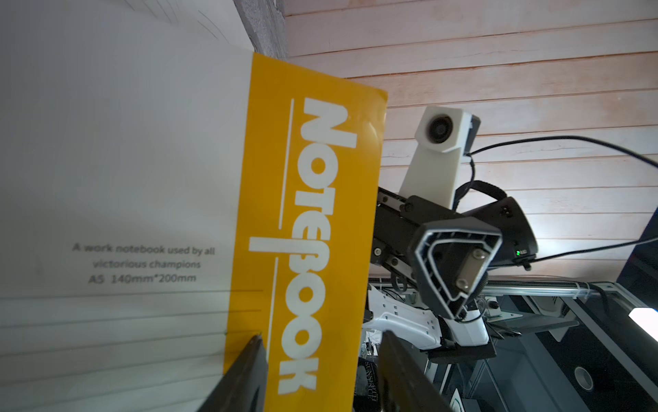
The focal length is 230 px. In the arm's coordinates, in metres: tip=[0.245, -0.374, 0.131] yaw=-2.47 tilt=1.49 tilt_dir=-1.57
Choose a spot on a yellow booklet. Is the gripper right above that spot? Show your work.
Yellow booklet: pixel (190, 158)
Where the gripper would land: (306, 341)
Offset right in the picture ≈ -0.050 m
Offset up in the picture ≈ 0.053 m
Picture right, in the arm's axes = (cos(yaw), sin(yaw)) = (cos(-2.47), sin(-2.47)) = (-0.783, -0.622)
Picture up, in the arm's axes = (-sin(yaw), cos(yaw)) = (0.622, -0.783)
Move = offset right × picture right + offset up × picture up = -0.050 × (-0.783, -0.622) + 0.053 × (0.622, -0.783) = (0.072, -0.010) m
Goal = tip + move = (0.245, -0.374) + (0.072, -0.010) = (0.317, -0.384) m
Length of the move = √(0.072² + (-0.010)²) = 0.073 m
Lined up (within 0.02 m)? 0.073 ≥ 0.02, so no
